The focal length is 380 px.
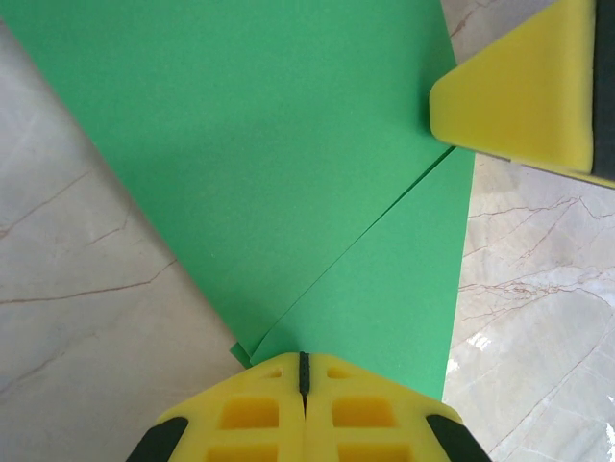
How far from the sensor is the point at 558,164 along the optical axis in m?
0.075

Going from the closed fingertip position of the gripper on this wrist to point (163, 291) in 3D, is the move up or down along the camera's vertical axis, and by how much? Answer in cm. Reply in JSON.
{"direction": "up", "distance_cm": 2.3}

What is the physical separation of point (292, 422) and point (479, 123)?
0.249ft

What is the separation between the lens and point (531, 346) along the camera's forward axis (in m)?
0.143

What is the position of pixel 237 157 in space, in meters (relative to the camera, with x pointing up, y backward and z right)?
(0.016, -0.082, -0.014)

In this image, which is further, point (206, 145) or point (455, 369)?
point (455, 369)

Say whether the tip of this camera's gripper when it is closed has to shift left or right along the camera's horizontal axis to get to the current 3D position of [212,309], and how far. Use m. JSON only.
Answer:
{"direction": "left", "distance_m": 0.021}

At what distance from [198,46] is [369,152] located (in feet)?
0.156

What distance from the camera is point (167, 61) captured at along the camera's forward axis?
0.074m

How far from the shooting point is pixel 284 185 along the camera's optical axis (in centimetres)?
8.8

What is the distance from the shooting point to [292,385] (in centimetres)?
7.3

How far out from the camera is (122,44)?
0.229 ft

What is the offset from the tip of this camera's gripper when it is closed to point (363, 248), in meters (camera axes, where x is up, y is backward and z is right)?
(0.031, -0.007, 0.016)

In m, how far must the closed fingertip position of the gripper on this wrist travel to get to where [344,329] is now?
0.016

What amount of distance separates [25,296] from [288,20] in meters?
0.078

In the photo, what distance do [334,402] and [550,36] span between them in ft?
0.264

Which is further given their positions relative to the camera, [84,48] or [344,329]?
[344,329]

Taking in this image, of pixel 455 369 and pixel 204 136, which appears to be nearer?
pixel 204 136

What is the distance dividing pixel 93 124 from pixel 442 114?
8.0 cm

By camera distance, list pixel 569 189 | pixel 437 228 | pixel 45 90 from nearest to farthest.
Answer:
pixel 45 90 → pixel 437 228 → pixel 569 189

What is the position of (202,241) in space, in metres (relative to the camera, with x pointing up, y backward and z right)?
(-0.002, -0.080, -0.021)

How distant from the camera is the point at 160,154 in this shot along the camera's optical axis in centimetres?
7.5

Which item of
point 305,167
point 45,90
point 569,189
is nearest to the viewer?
point 45,90

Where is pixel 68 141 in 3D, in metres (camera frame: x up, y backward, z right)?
(0.017, -0.068, -0.043)

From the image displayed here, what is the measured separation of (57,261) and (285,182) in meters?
0.049

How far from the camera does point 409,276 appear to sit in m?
0.109

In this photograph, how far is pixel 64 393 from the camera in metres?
0.071
